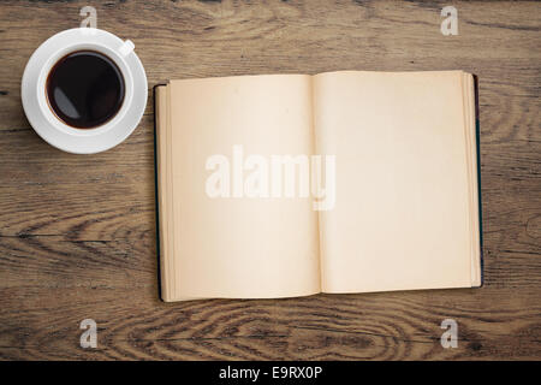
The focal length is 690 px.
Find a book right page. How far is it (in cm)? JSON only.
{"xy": [398, 182], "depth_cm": 71.3}
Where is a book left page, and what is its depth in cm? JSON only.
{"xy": [233, 188], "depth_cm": 70.3}
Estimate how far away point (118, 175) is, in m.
0.718
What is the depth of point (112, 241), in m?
0.721
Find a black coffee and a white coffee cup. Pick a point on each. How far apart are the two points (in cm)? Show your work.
Black coffee: pixel (85, 89), depth ≈ 67.6 cm
White coffee cup: pixel (54, 123), depth ≈ 66.4 cm
Difference in the image plane ≈ 4.3 cm
Depth difference = 67.6 - 66.4 = 1.2 cm
Straight-line distance = √(difference in the image plane² + depth difference²) = √(4.3² + 1.2²) = 4.5 cm
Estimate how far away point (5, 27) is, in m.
0.719
